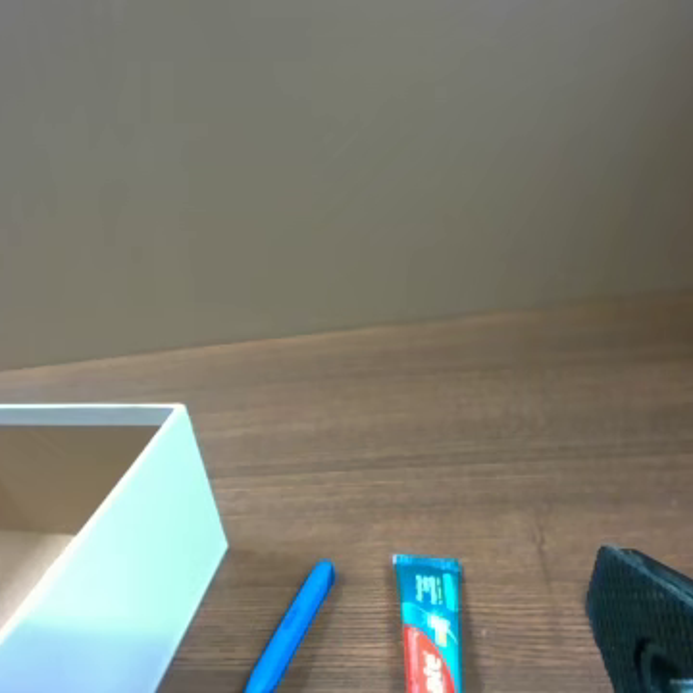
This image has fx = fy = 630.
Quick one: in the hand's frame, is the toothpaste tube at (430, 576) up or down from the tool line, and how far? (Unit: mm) Down by 168 mm.
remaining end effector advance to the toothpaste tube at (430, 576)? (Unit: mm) 168 mm.
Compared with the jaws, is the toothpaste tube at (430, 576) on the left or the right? Right.
